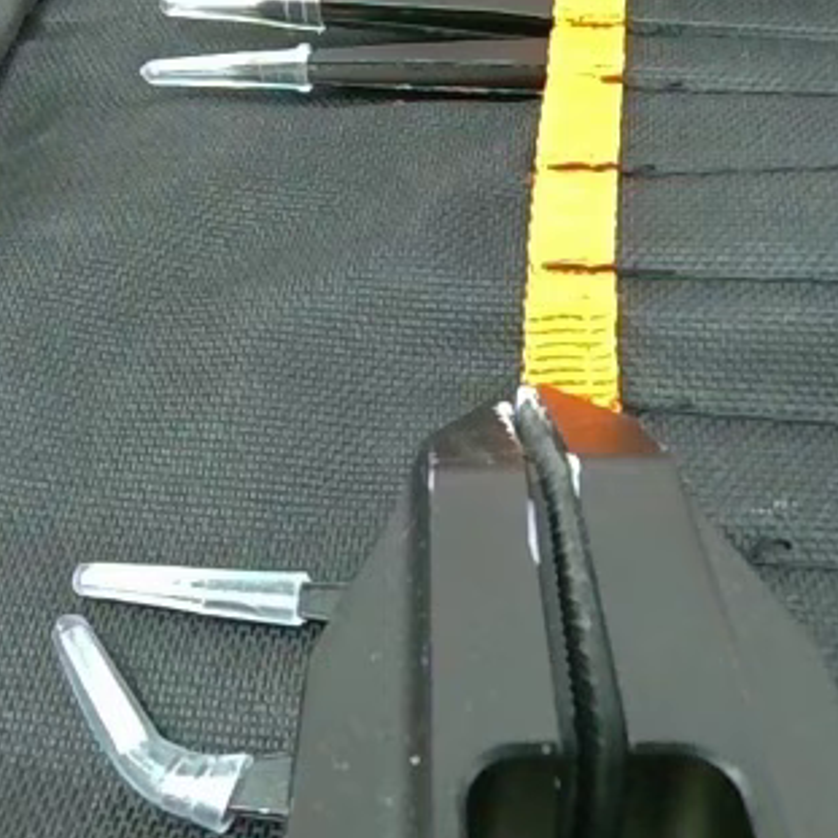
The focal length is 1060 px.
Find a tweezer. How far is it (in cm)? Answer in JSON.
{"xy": [505, 63], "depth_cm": 14.1}
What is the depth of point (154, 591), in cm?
10.2
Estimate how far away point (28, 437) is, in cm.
11.5
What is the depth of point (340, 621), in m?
0.07
